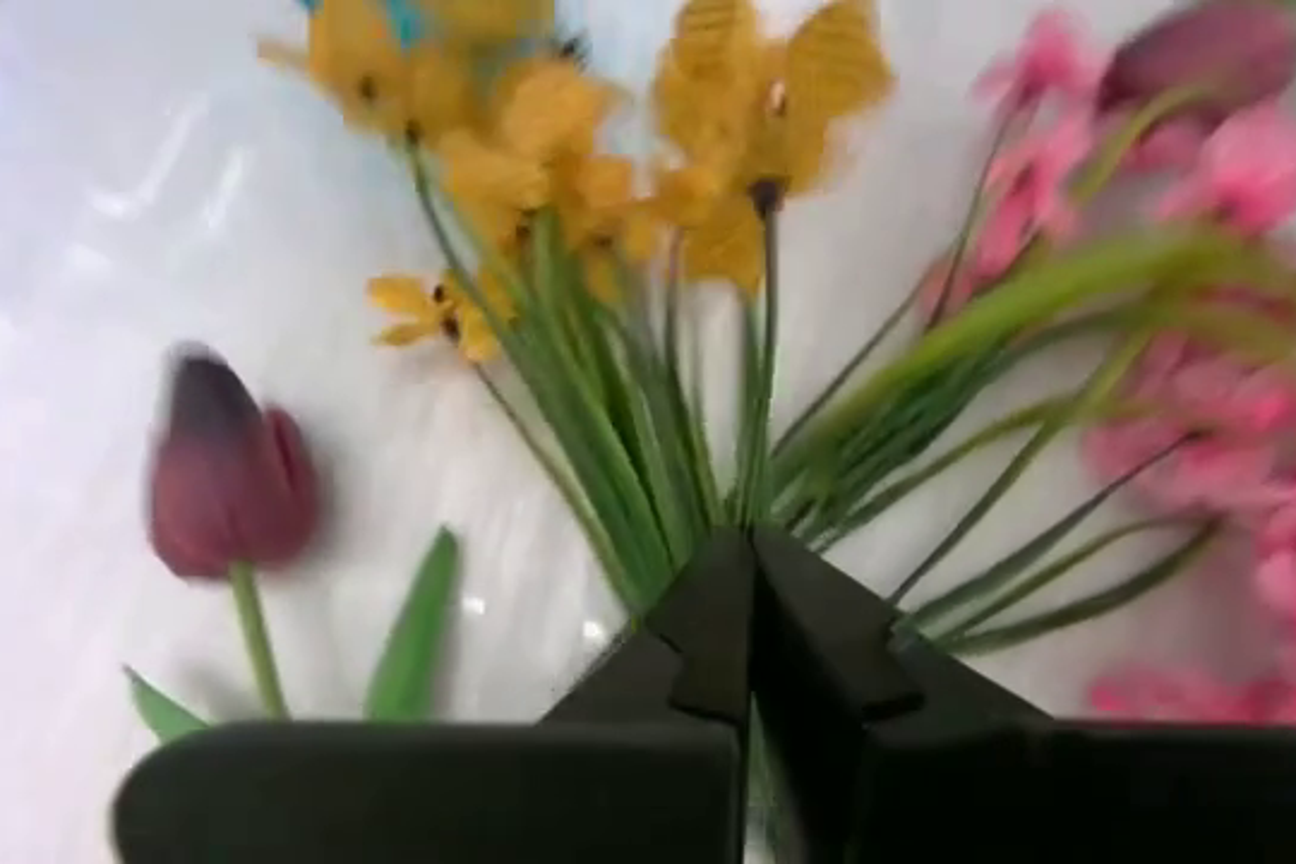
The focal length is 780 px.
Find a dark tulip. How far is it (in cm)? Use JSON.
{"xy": [234, 481], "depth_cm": 17.5}
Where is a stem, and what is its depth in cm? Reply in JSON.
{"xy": [246, 586], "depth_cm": 18.1}
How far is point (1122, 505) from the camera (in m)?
0.20
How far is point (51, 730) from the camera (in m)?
0.19
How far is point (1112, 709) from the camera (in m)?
0.19
